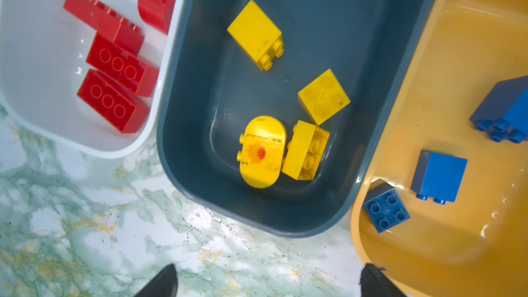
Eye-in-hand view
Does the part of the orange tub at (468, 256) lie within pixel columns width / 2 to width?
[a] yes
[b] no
[a]
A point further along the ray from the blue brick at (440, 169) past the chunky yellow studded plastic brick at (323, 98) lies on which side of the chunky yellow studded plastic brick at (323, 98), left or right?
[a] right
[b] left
[b]
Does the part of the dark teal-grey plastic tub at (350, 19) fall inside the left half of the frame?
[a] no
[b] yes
[a]
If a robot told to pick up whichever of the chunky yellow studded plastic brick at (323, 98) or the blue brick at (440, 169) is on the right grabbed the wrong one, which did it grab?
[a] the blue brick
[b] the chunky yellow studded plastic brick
[b]
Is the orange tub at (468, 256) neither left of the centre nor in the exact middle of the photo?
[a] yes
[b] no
[a]
